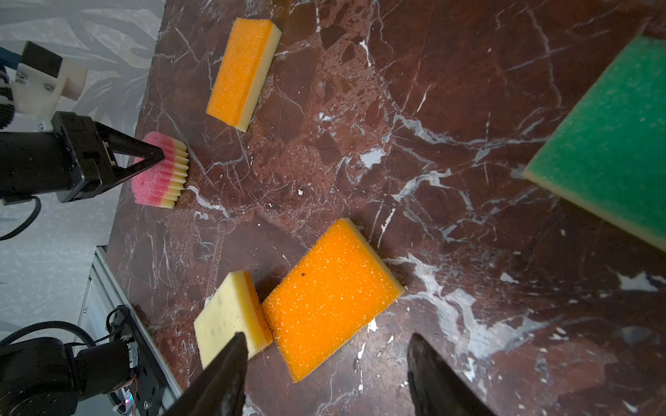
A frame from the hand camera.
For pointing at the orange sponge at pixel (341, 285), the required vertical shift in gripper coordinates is down.
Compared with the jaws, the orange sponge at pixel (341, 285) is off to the right.
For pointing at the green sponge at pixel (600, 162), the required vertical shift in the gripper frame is up.
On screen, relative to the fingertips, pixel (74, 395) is lower.
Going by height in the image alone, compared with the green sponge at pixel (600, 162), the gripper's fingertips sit lower.
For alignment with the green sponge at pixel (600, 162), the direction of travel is right.
